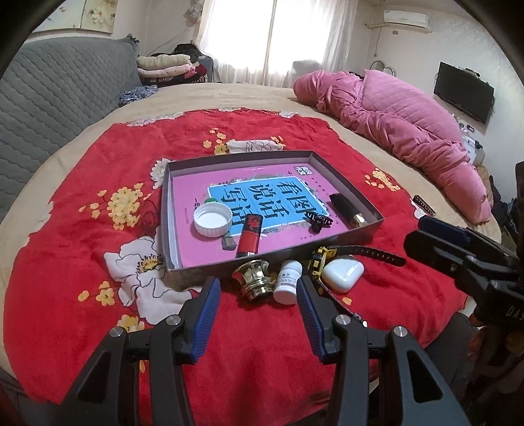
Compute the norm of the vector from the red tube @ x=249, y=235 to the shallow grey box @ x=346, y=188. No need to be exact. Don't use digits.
twenty-one centimetres
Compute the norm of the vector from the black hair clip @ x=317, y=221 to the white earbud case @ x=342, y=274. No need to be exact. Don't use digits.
nine centimetres
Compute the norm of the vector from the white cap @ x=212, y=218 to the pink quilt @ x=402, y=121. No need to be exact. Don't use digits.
eighty-eight centimetres
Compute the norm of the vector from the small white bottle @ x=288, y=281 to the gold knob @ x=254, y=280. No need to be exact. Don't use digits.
four centimetres
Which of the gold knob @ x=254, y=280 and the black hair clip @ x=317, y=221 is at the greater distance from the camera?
the black hair clip
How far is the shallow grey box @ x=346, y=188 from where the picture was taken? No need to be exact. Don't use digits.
thirty-four centimetres
